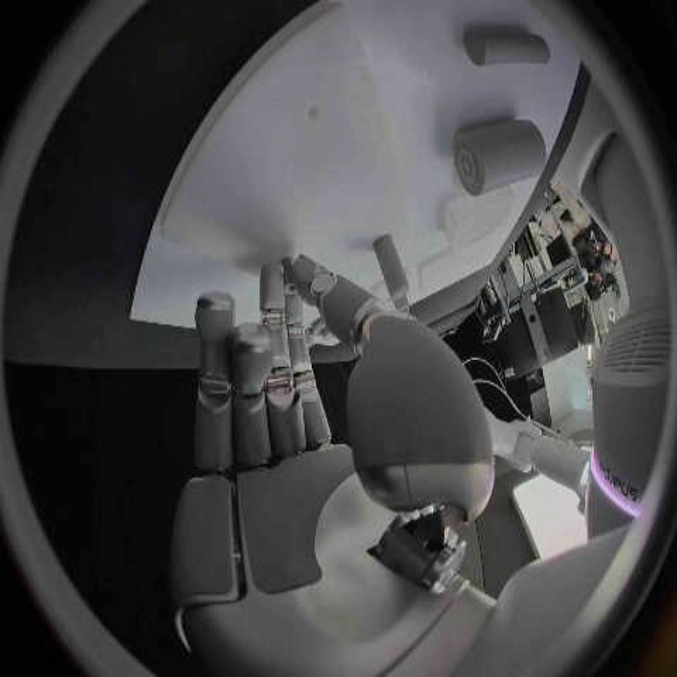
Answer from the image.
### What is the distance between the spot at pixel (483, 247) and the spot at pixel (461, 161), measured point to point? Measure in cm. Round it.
20 cm.

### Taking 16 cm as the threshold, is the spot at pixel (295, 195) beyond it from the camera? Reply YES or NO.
NO.

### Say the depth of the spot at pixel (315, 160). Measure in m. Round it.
0.07 m.

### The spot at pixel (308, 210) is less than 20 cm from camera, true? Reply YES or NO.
YES.

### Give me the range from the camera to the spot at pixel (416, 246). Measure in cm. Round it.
18 cm.

